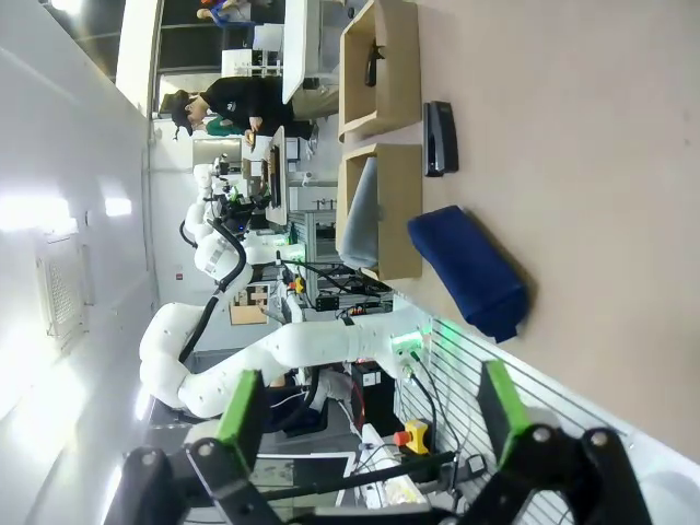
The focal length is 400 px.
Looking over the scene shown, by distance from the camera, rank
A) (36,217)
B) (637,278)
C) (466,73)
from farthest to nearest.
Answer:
(36,217) > (466,73) > (637,278)

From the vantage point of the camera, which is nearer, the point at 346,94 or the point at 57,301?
the point at 346,94

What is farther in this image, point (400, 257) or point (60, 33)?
point (60, 33)

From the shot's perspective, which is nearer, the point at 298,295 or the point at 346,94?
the point at 346,94

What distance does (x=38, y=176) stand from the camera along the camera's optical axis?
2.11 m

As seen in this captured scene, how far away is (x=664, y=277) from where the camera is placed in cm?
26.3

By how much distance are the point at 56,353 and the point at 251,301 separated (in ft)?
5.69

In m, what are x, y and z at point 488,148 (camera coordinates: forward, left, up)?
(0.489, -0.185, 0.163)

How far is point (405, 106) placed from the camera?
63.9cm

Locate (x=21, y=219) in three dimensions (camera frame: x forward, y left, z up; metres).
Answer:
(1.878, 2.105, 0.322)

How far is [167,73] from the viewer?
16.366ft

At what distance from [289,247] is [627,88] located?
239.8 centimetres

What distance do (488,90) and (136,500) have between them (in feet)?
1.81

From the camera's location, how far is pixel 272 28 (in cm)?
447.2

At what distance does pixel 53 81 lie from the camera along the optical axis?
214.2 cm

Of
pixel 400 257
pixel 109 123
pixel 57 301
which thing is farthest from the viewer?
pixel 109 123

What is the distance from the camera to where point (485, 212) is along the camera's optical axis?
1.685ft

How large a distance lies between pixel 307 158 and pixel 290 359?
4.27 m

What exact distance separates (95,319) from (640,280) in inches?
149.42

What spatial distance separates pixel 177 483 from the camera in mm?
95

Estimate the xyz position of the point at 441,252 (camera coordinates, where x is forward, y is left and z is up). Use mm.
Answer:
(492, -116, 22)

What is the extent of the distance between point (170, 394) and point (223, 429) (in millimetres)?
888

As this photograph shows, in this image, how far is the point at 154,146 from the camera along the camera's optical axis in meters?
4.89
